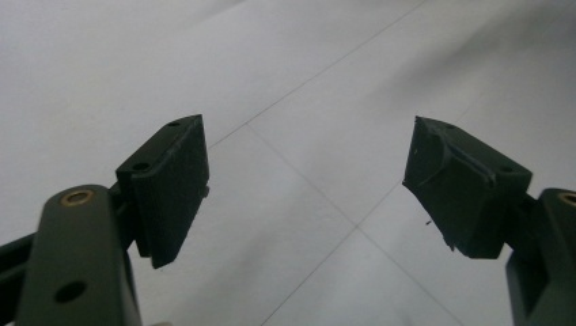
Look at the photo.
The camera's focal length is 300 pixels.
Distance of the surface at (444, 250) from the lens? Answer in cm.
Roughly 15.2 cm.
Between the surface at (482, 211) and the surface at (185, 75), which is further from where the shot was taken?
The surface at (185, 75).
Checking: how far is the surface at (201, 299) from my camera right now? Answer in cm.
Roughly 13.6 cm.
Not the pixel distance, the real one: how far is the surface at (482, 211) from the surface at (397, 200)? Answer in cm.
Roughly 9.2 cm.
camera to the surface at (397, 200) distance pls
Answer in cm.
Roughly 16.6 cm.
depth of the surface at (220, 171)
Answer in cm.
Roughly 17.1 cm.
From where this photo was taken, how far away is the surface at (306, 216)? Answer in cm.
Roughly 15.9 cm.
